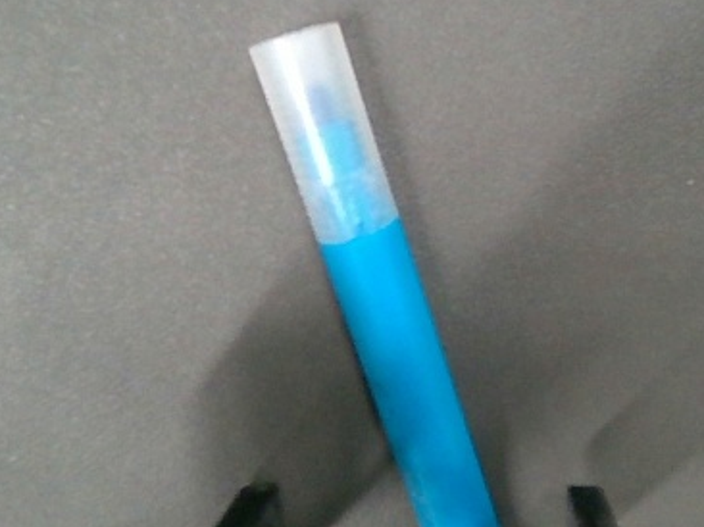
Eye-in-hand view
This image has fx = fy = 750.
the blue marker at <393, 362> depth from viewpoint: 13.6 cm
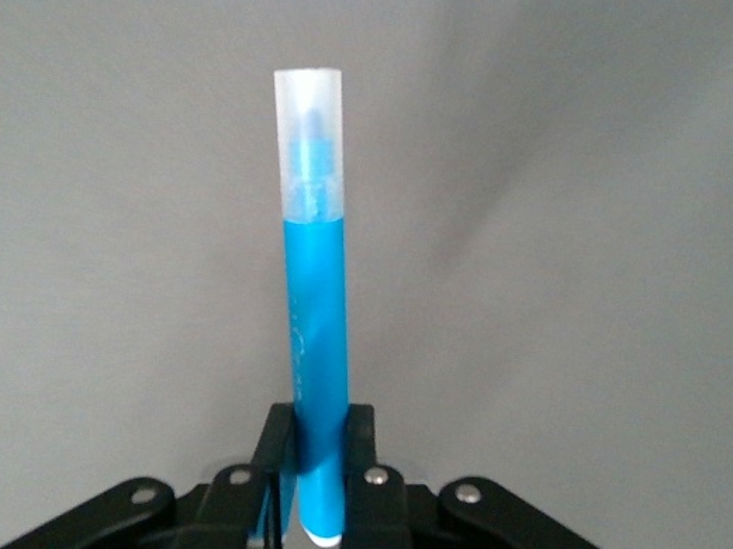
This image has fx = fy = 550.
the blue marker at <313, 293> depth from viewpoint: 13.5 cm
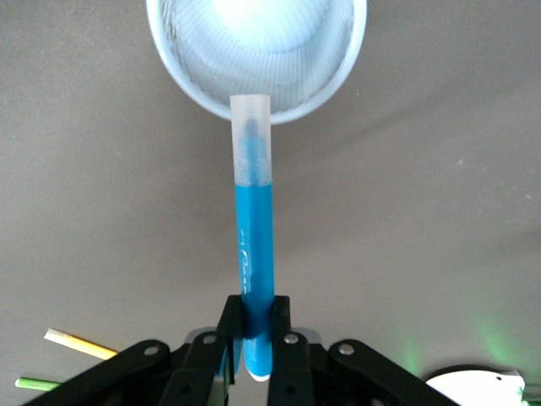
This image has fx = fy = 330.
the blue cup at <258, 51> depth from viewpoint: 22.6 cm
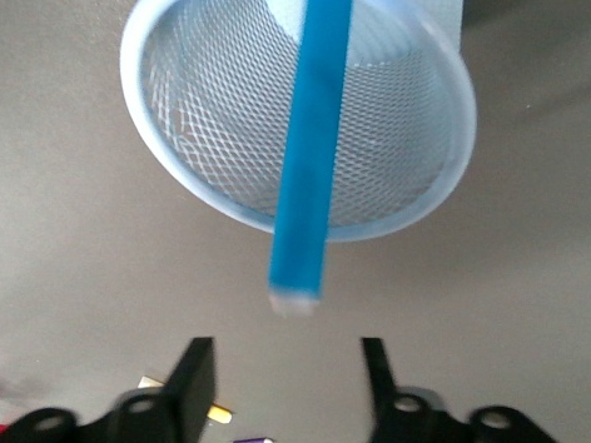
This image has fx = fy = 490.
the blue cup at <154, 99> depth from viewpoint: 12.8 cm
